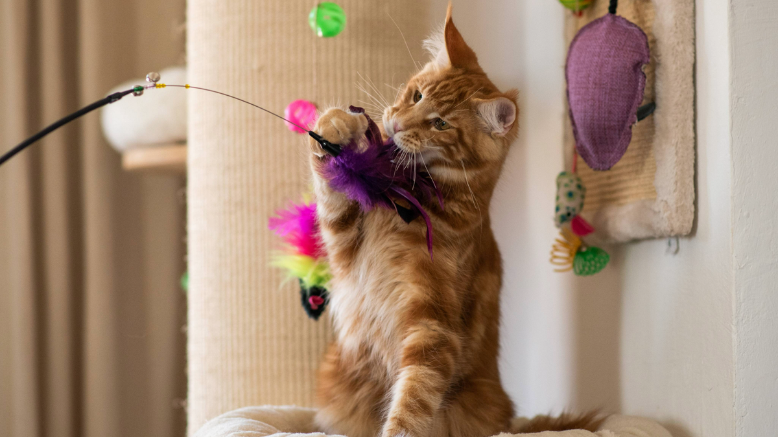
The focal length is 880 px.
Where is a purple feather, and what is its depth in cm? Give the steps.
Location: (381, 177)
Opposite edges: (342, 150), (442, 208)
Size in pixels = sqrt((442 - 342)**2 + (208 - 150)**2) = 116 px
Physical size ~ 10.6 cm
Depth = focal length * physical size / size in pixels = 880 * 10.6 / 116 = 80.4 cm
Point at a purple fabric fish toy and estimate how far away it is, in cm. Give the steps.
Location: (606, 87)
Opposite edges: (598, 169), (612, 3)
Size in pixels = sqrt((612 - 598)**2 + (169 - 3)**2) = 167 px
Physical size ~ 17.5 cm
Depth = focal length * physical size / size in pixels = 880 * 17.5 / 167 = 92.2 cm
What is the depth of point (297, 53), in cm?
110.5
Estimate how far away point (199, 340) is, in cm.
113.8
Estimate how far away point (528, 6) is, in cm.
128.9
